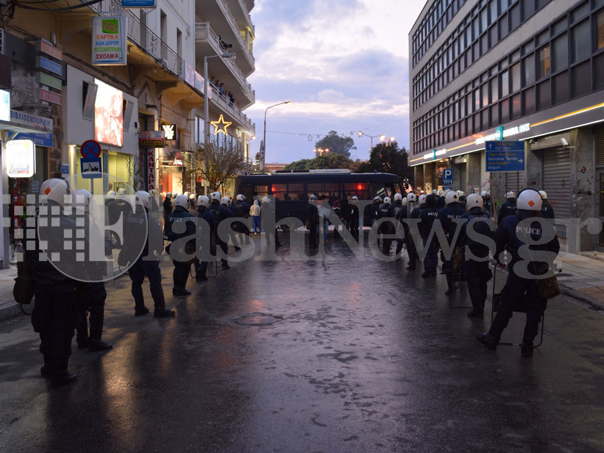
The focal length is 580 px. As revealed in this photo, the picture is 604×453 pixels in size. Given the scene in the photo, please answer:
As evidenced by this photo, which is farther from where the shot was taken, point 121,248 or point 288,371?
point 121,248

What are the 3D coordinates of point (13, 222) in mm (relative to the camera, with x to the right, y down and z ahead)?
(-7205, -96, 14391)

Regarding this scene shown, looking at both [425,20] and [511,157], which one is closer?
[511,157]

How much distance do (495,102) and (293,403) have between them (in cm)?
2403

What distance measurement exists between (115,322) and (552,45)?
56.4 ft

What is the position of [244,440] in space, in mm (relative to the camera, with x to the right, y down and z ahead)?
(-414, 1543, 4141)

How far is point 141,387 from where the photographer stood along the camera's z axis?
5387 mm

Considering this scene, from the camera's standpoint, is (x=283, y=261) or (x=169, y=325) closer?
(x=169, y=325)

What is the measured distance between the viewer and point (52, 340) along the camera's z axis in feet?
18.8

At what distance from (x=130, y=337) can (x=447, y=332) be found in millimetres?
4162

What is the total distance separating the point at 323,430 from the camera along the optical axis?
14.2 feet

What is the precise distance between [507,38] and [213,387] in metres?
23.0

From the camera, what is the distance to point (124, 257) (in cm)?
891

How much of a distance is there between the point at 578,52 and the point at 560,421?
1569 centimetres

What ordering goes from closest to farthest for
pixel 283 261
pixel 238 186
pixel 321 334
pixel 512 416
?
pixel 512 416 → pixel 321 334 → pixel 283 261 → pixel 238 186

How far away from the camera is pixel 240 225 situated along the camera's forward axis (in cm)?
1709

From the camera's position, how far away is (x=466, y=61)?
3161cm

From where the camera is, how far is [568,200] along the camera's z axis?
18.3 meters

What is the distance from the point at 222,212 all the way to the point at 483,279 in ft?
23.9

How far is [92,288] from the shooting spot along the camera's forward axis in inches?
269

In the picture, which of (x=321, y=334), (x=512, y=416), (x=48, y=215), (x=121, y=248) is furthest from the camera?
(x=121, y=248)

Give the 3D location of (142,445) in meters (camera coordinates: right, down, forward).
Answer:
(-1.13, 1.55, 4.08)

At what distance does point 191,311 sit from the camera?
30.0 ft
